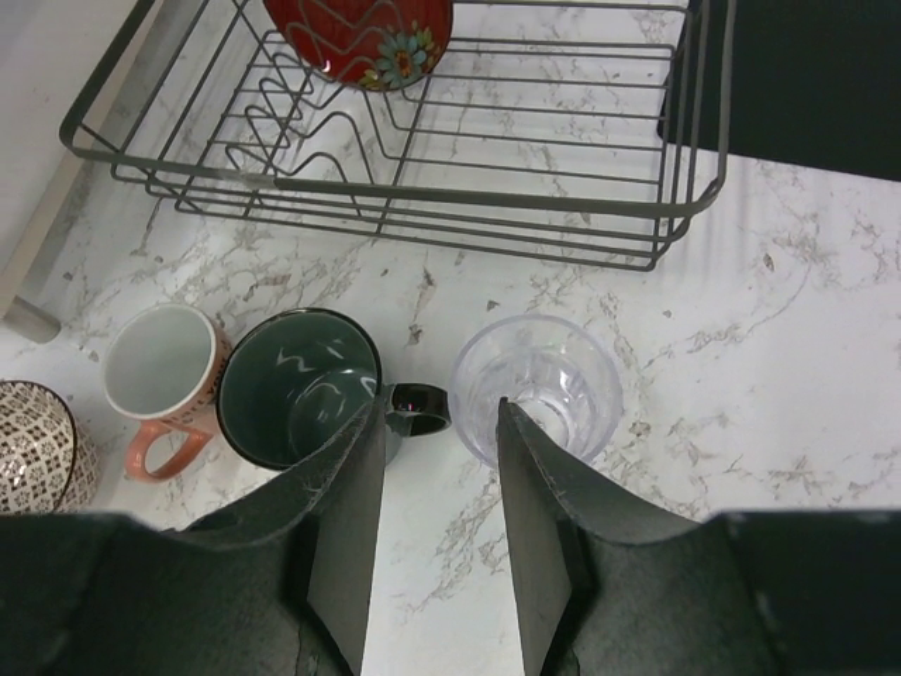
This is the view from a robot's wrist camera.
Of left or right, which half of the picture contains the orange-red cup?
left

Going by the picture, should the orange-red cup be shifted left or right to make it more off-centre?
left

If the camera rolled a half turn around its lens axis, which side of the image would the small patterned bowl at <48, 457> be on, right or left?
right

